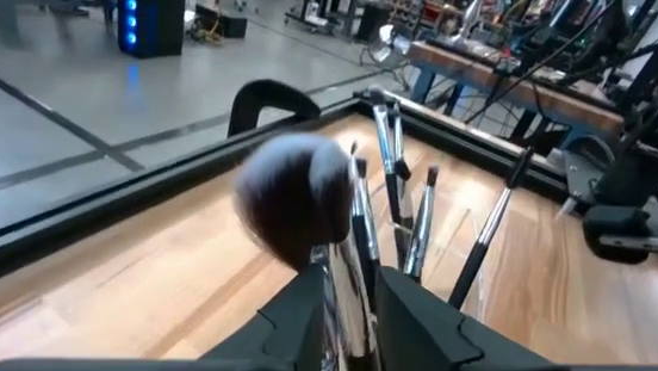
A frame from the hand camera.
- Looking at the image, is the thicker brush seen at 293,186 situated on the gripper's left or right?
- left
